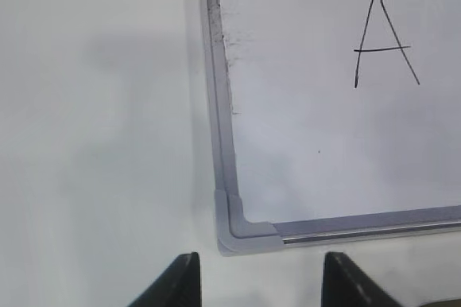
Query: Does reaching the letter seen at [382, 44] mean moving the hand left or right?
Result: right
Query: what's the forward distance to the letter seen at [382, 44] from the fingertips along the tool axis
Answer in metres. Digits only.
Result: 0.260
